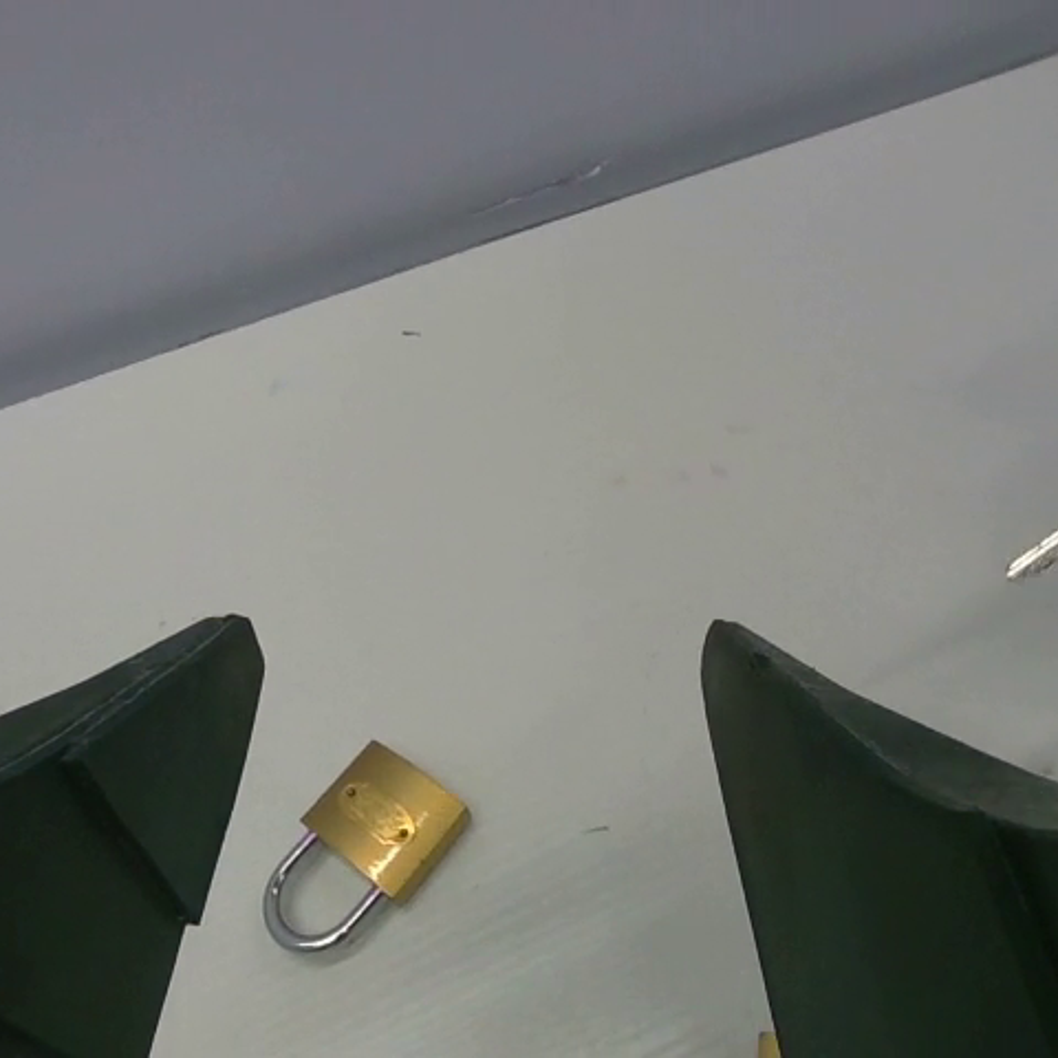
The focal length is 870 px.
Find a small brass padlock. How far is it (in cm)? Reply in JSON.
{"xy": [384, 816], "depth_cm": 29.9}
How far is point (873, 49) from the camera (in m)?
0.646
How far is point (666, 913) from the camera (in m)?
0.277
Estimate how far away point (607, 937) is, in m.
0.275
